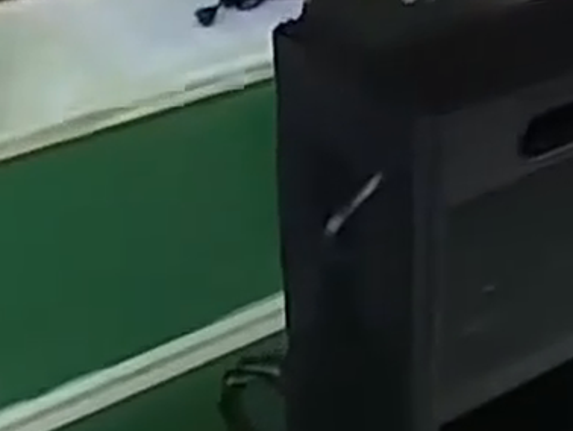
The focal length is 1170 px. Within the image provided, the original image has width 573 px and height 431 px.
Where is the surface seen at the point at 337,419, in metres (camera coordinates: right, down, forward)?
(0.030, 0.119, 0.674)

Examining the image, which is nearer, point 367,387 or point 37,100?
point 367,387

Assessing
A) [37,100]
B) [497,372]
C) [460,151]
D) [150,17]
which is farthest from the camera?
[150,17]

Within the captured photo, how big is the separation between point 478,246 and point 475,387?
3.81 inches

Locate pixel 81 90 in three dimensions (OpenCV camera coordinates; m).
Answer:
(-0.238, -0.145, 1.366)

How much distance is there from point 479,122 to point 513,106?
0.071 ft

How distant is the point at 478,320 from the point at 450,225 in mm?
71

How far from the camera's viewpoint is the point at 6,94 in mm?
1355

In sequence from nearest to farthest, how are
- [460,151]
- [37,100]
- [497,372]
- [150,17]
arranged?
[460,151], [497,372], [37,100], [150,17]

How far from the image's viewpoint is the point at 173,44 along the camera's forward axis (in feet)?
4.861

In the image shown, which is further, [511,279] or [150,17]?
[150,17]

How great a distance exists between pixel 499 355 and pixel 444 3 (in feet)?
0.632

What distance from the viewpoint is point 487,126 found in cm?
56.6

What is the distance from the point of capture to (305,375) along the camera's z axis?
2.235 feet

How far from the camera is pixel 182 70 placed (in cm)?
139.6

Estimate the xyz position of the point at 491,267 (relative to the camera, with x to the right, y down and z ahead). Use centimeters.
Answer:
(10.5, 2.7, 59.2)

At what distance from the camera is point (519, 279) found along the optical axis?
61.5 centimetres

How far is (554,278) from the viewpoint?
25.01 inches

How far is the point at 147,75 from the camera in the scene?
139.8 centimetres

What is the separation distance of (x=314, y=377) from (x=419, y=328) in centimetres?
9.8

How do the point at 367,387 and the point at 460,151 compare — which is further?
the point at 367,387

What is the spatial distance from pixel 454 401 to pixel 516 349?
0.153 feet

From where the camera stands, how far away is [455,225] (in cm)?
55.9
